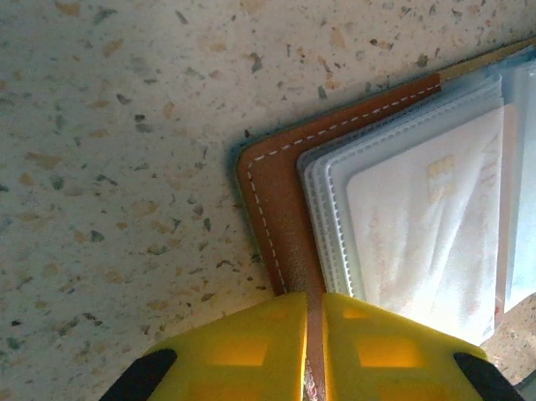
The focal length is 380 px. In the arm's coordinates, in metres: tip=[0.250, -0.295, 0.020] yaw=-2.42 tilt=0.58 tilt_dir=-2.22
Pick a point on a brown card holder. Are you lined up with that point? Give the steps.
Brown card holder: pixel (269, 183)
Going straight down, the gripper lands at: (296, 291)
Offset right in the image: about -0.009 m
Offset up in the image: about 0.035 m
Image right, in the arm's axes = (cos(yaw), sin(yaw)) = (cos(-2.42), sin(-2.42)) = (-0.751, -0.661)
Image up, in the arm's axes = (-sin(yaw), cos(yaw)) = (0.661, -0.751)
Move = offset right * image right + offset up * image up = -0.009 * (-0.751, -0.661) + 0.035 * (0.661, -0.751) = (0.030, -0.020) m
New position = tip + move = (0.250, -0.295) + (0.030, -0.020) = (0.280, -0.315) m
Length of the move = sqrt(0.030^2 + (-0.020)^2) = 0.036 m
Lined up (within 0.02 m)? 0.036 >= 0.02, so no
